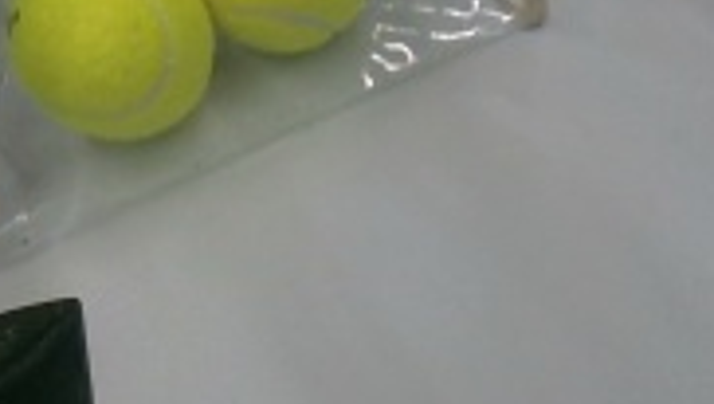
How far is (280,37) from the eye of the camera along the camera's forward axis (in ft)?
1.049

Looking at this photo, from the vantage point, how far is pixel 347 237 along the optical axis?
0.982 ft

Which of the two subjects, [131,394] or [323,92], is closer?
[131,394]

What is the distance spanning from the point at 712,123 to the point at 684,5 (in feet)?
0.206

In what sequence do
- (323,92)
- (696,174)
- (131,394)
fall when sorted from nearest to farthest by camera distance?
(131,394), (696,174), (323,92)

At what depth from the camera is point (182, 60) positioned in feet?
0.926

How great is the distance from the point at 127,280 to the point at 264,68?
101mm

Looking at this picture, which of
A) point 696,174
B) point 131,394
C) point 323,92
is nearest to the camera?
point 131,394

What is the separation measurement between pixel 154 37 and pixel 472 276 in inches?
5.02

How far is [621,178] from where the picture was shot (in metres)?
0.308

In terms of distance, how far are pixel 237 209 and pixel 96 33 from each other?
7.4 centimetres

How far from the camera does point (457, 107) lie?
329mm

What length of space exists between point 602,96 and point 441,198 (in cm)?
8.0

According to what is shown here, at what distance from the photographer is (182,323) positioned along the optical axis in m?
0.284

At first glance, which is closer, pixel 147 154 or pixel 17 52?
pixel 17 52

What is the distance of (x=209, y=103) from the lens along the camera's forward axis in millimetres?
333

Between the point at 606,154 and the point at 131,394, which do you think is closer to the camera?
the point at 131,394

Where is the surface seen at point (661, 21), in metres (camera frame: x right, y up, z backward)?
(0.126, 0.074, -0.350)

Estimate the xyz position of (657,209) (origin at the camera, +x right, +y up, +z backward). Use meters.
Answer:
(0.108, -0.003, -0.300)

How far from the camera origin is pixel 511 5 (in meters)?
0.351

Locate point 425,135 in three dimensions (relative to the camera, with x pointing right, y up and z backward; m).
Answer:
(0.026, 0.024, -0.322)

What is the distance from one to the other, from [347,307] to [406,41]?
12.1 centimetres

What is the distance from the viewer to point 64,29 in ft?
0.897
